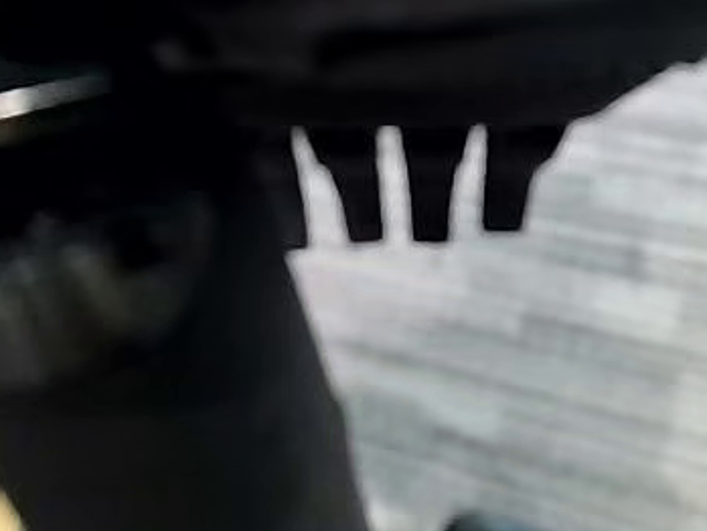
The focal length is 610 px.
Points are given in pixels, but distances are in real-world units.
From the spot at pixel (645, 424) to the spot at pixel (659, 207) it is 7.9 inches.
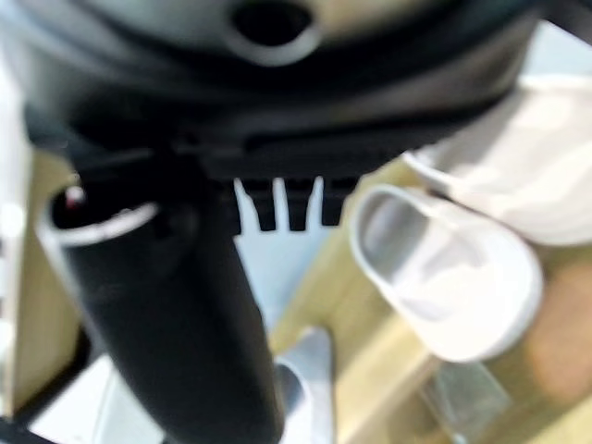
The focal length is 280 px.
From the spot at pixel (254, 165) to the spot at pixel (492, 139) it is 8.3 inches.
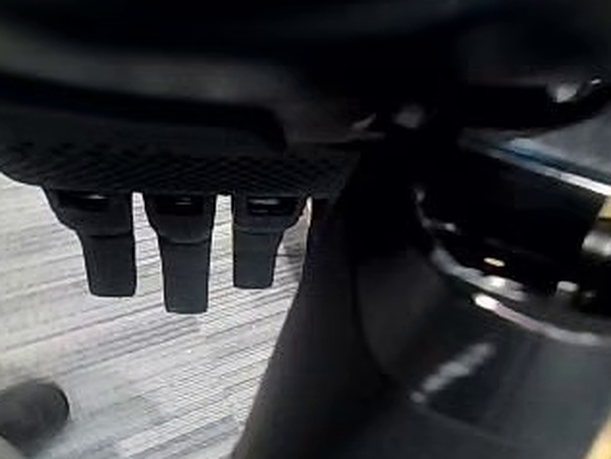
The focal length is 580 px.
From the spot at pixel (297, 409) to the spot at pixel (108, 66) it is 1.6 inches.
